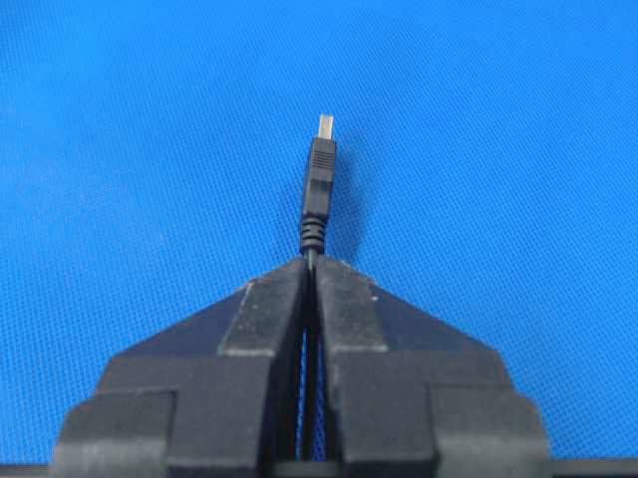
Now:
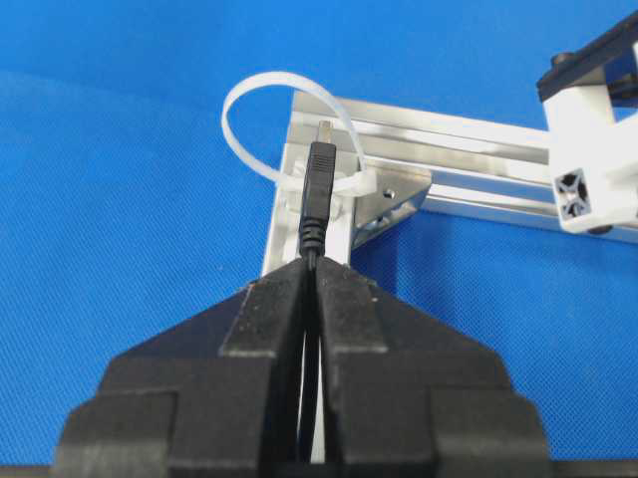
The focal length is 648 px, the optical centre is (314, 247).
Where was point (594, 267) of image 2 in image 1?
out of view
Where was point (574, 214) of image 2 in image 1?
out of view
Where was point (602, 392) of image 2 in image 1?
out of view
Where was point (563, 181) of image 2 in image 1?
out of view
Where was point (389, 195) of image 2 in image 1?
out of view
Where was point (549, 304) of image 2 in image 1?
out of view
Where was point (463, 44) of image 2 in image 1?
out of view
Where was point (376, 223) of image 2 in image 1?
out of view
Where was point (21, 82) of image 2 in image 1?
out of view
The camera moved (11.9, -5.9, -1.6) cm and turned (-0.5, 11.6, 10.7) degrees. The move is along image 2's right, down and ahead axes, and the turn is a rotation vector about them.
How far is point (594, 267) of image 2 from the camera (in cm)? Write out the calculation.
In image 1: out of view, so can't triangulate
Depth by eye ≈ 26.1 cm
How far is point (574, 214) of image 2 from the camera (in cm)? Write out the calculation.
In image 1: out of view, so can't triangulate
Depth by eye ≈ 14.0 cm
